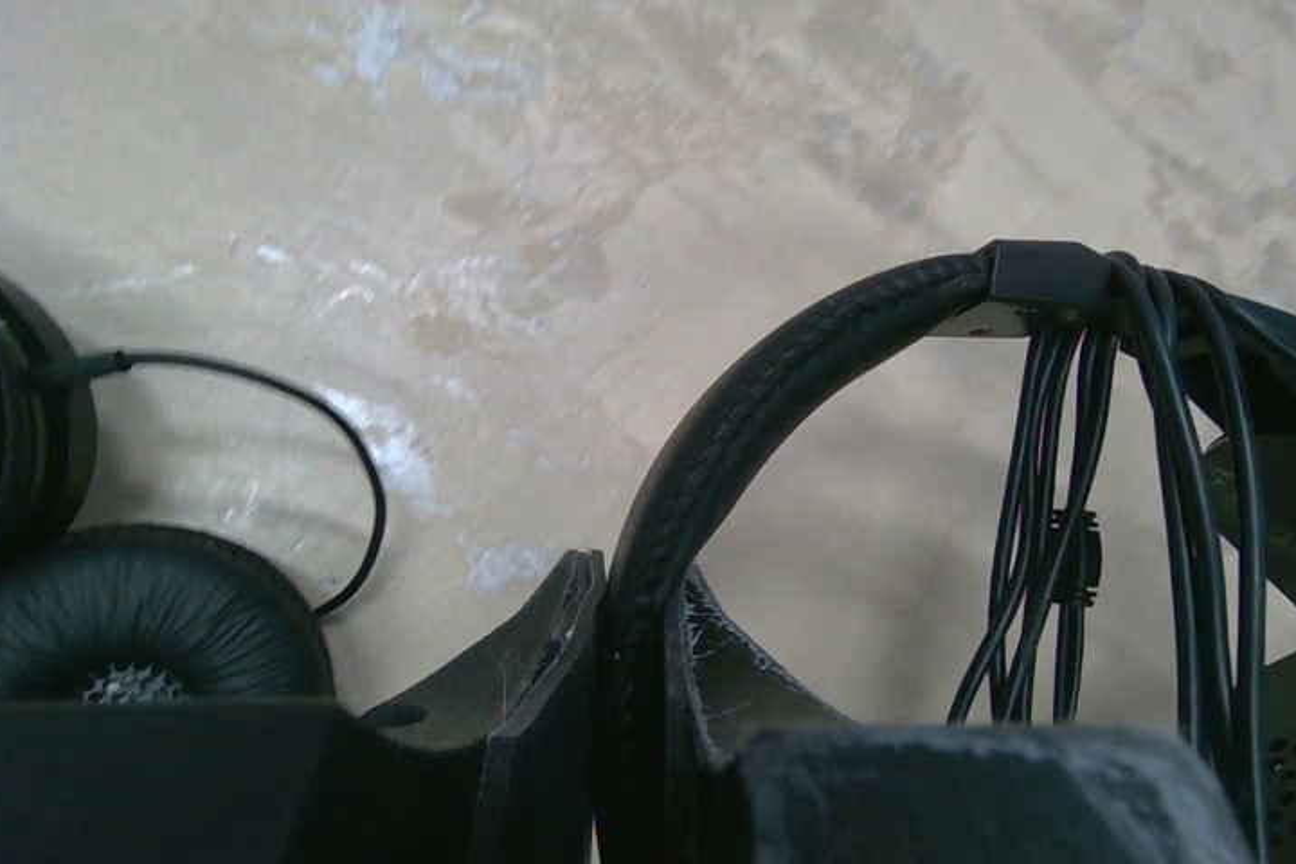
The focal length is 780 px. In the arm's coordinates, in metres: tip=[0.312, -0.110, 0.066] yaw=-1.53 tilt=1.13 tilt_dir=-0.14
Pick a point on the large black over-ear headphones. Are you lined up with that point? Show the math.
Large black over-ear headphones: at (116, 612)
Where the gripper would land, going straight down: (635, 569)
Gap right in the image ≈ -0.087 m
Gap up in the image ≈ -0.009 m
Image right, in the arm's axes = (cos(yaw), sin(yaw)) = (cos(-1.53), sin(-1.53)) = (0.041, -0.999)
Image up, in the arm's axes = (-sin(yaw), cos(yaw)) = (0.999, 0.041)
Move = gap right · image right + gap up · image up = -0.087 · (0.041, -0.999) + (-0.009) · (0.999, 0.041) = (-0.013, 0.087) m
Target = tip + move = (0.312, -0.110) + (-0.013, 0.087) = (0.299, -0.023) m
Length of the move = √((-0.013)² + 0.087²) = 0.088 m
Lined up (within 0.02 m)? 0.088 ≥ 0.02, so no
